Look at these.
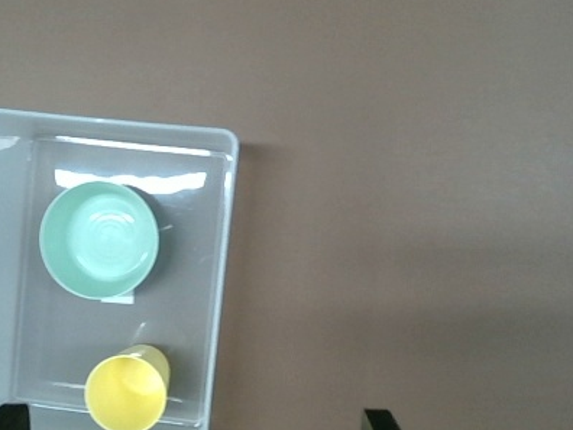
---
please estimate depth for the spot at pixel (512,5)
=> Approx. 610 millimeters
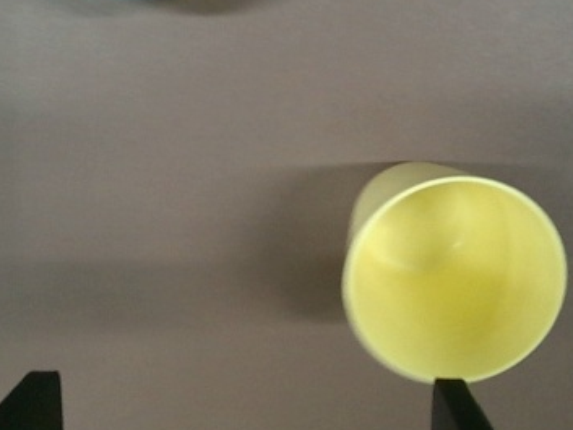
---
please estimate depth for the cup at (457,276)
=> Approx. 285 millimeters
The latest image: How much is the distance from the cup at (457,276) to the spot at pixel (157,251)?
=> Approx. 140 millimeters
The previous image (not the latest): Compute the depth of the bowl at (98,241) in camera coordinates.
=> Approx. 596 millimeters
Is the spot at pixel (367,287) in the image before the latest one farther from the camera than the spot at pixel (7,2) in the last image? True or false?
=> True
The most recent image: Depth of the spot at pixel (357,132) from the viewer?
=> Approx. 287 millimeters
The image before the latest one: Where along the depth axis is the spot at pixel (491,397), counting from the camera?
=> Approx. 612 millimeters
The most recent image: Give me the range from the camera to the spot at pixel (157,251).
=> Approx. 304 millimeters
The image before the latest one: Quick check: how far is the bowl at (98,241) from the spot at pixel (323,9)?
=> Approx. 345 millimeters
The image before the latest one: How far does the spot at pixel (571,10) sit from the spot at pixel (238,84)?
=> Approx. 354 millimeters
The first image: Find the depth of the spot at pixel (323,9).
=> Approx. 602 millimeters
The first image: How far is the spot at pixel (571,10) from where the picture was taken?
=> Approx. 613 millimeters
